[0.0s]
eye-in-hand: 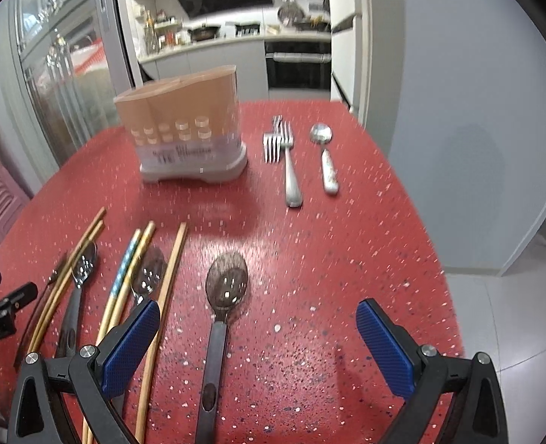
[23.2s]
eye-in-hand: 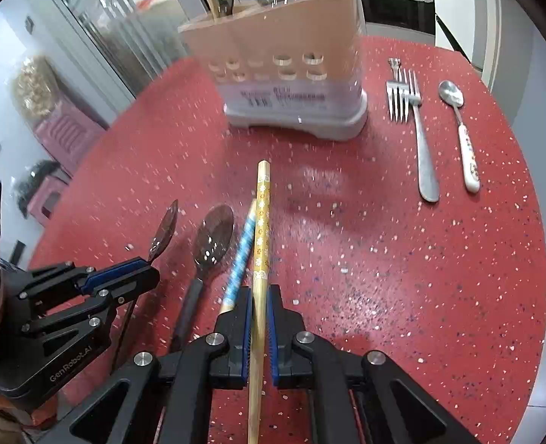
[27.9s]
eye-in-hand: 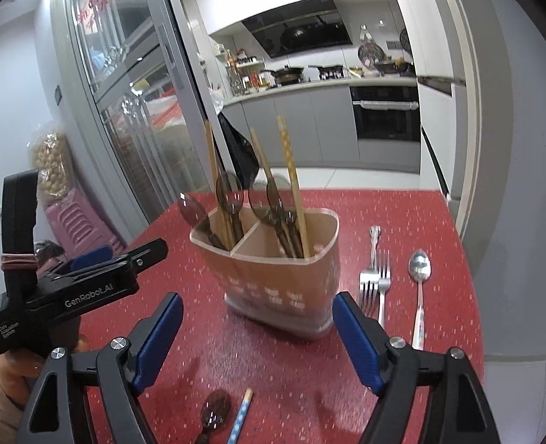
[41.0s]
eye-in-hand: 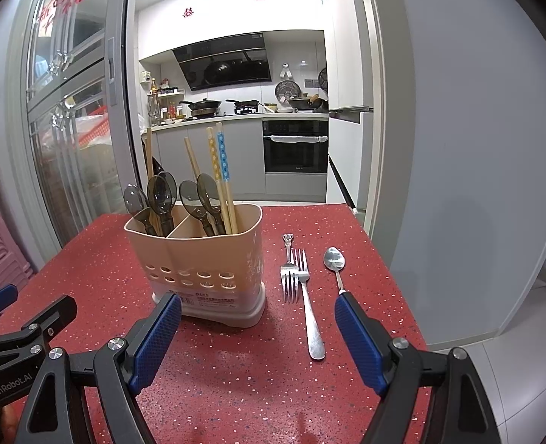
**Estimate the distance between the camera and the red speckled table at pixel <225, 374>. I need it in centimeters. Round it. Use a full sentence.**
The red speckled table at pixel <225, 374> has a depth from the camera of 20 centimeters.

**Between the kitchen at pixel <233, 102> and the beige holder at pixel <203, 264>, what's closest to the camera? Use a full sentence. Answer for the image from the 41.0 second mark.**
Comparing how far the kitchen at pixel <233, 102> and the beige holder at pixel <203, 264> are from the camera, the nearer is the beige holder.

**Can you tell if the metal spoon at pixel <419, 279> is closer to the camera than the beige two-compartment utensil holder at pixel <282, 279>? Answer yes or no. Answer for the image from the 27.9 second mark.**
no

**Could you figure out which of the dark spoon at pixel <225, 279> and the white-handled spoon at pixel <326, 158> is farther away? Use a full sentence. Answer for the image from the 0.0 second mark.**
Between the dark spoon at pixel <225, 279> and the white-handled spoon at pixel <326, 158>, the one lying at greater depth is the white-handled spoon.

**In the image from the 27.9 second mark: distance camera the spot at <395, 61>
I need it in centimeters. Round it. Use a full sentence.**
The estimated depth of the spot at <395, 61> from the camera is 125 centimeters.

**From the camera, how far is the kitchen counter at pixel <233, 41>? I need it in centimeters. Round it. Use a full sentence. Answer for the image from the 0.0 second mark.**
The camera is separated from the kitchen counter at pixel <233, 41> by 145 centimeters.

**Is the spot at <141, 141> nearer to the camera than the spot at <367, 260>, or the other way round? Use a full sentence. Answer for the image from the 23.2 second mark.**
For the spot at <367, 260> versus the spot at <141, 141>, closer to the camera is the spot at <367, 260>.

